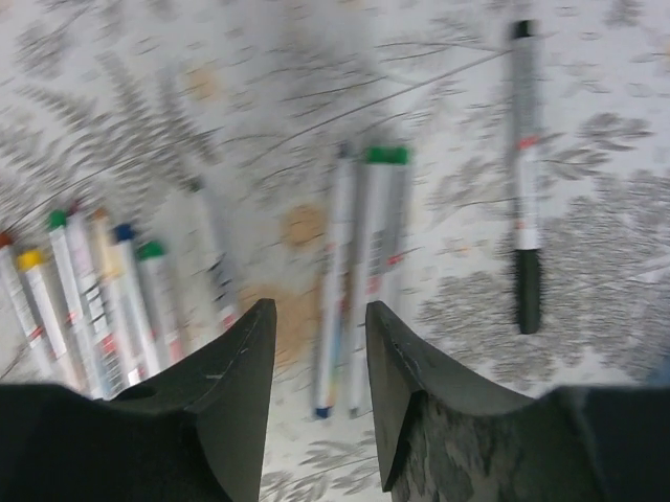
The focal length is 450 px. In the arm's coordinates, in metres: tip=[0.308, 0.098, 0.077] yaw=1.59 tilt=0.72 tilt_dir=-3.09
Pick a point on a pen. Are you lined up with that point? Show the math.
Pen: pixel (342, 173)
Going straight down, the gripper lands at: (327, 271)
Offset right in the image ≈ 0.008 m
Offset up in the image ≈ 0.047 m
Image right, in the arm's axes = (cos(yaw), sin(yaw)) = (cos(1.59), sin(1.59)) = (-0.019, 1.000)
Image up, in the arm's axes = (-sin(yaw), cos(yaw)) = (-1.000, -0.019)
Move = offset right * image right + offset up * image up = 0.008 * (-0.019, 1.000) + 0.047 * (-1.000, -0.019) = (-0.047, 0.007) m
New position = tip + move = (0.308, 0.098) + (-0.047, 0.007) = (0.261, 0.105) m
Distance to move = sqrt((-0.047)^2 + 0.007^2) = 0.048 m
Lined up (within 0.02 m)? 0.048 >= 0.02, so no
